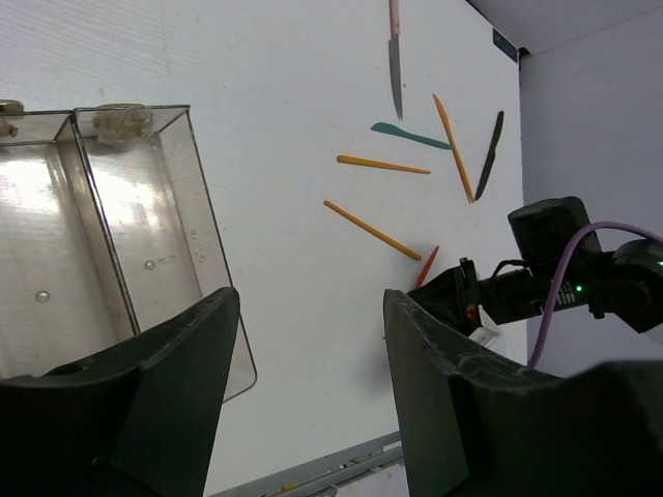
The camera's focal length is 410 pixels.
### What's the distance between the spot at (x=160, y=40) and the bins seen at (x=135, y=228)?
[a] 0.10 m [b] 0.17 m
b

### What's the distance between the spot at (x=222, y=420) and the spot at (x=289, y=125)?
[a] 0.17 m [b] 0.31 m
b

### What's the distance between the spot at (x=210, y=346) and the spot at (x=474, y=240)?
[a] 2.46 m [b] 0.33 m [c] 1.25 m [d] 0.64 m
d

